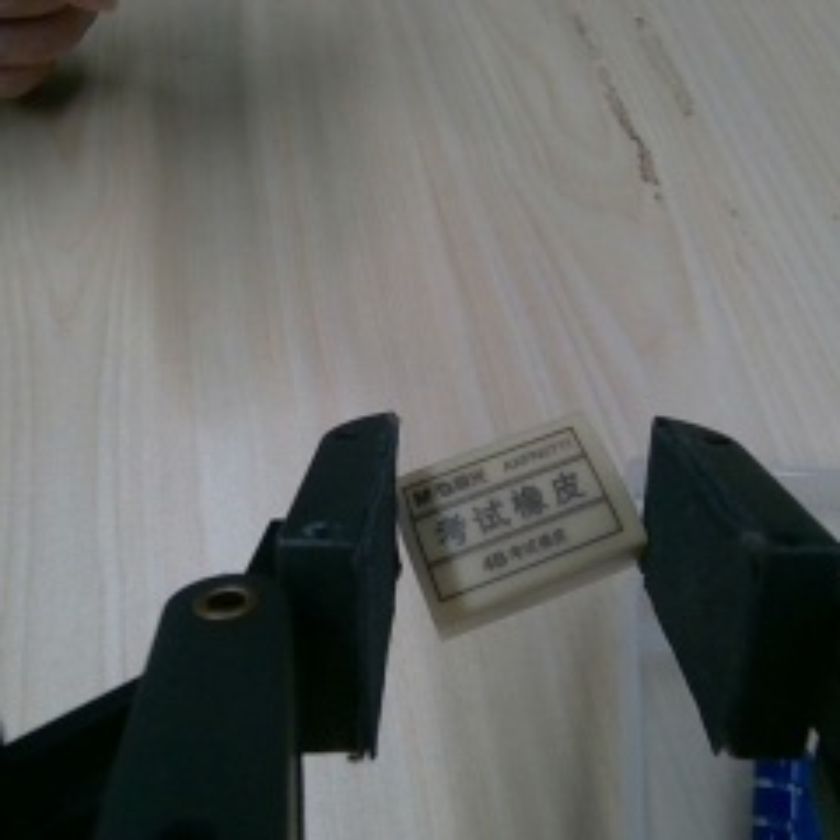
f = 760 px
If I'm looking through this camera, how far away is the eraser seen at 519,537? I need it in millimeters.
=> Estimated at 89 millimeters.
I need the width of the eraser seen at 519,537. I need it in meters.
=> roughly 0.018 meters
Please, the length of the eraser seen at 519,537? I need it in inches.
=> It's about 1.0 inches long.
